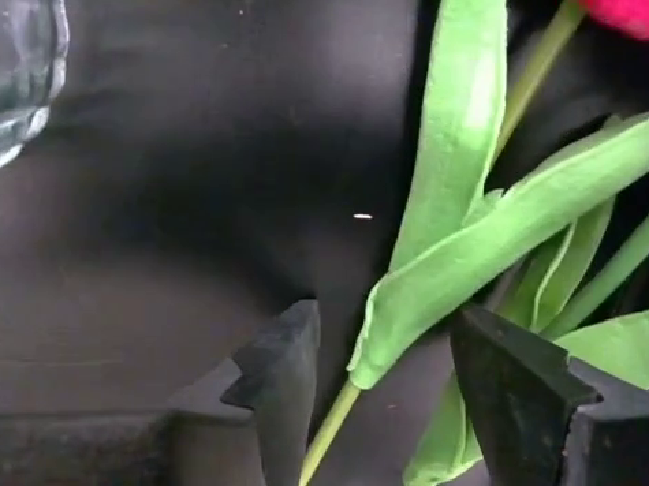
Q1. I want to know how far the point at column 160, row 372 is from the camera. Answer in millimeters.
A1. 105 millimetres.

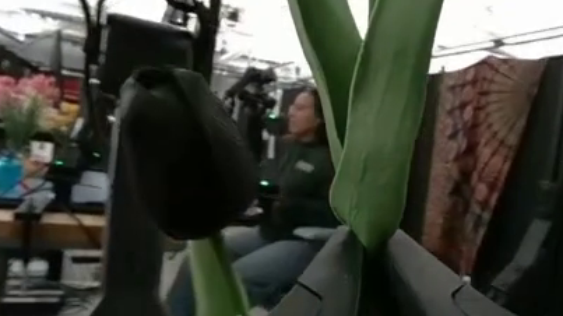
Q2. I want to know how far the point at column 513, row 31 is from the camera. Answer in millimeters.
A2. 3742 millimetres.

